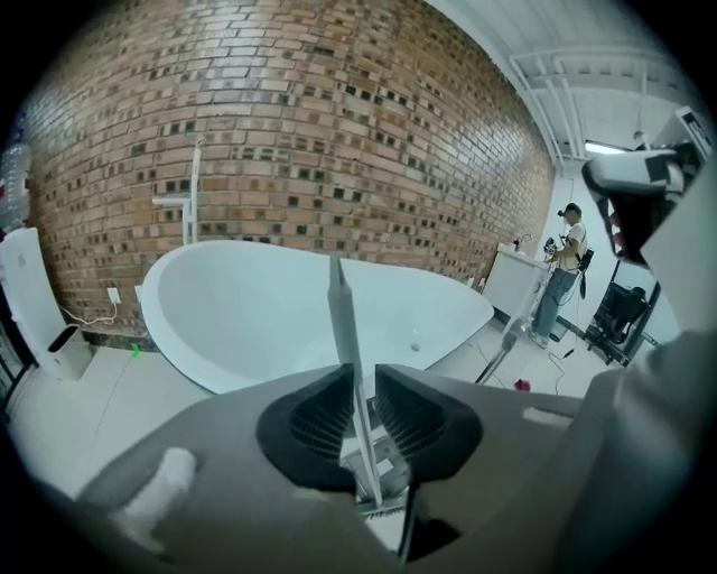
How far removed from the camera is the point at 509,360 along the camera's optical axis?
105.3 centimetres

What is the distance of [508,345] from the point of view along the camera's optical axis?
0.733ft

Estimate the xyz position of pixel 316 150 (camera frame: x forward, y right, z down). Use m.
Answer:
(0.577, -0.188, -0.550)

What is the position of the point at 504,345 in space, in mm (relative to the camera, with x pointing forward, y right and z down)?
(227, 241, 104)

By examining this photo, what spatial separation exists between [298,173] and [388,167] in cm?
42.0

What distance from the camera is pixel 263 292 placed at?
579mm

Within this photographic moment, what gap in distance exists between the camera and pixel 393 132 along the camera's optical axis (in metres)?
0.64

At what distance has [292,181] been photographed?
0.60 metres

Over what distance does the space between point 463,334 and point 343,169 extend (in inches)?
30.41

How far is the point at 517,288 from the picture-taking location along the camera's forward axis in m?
1.30

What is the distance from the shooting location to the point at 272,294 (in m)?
0.61

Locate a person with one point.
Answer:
(565, 268)

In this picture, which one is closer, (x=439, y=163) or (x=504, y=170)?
(x=439, y=163)

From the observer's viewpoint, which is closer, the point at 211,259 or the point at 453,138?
the point at 211,259

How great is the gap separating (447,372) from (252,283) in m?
1.17

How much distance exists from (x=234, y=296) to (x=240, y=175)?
47.1 centimetres

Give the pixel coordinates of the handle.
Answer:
[341, 324]

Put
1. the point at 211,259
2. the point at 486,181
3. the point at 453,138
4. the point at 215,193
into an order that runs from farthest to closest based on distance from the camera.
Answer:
1. the point at 486,181
2. the point at 453,138
3. the point at 215,193
4. the point at 211,259

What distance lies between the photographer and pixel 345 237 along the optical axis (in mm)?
806
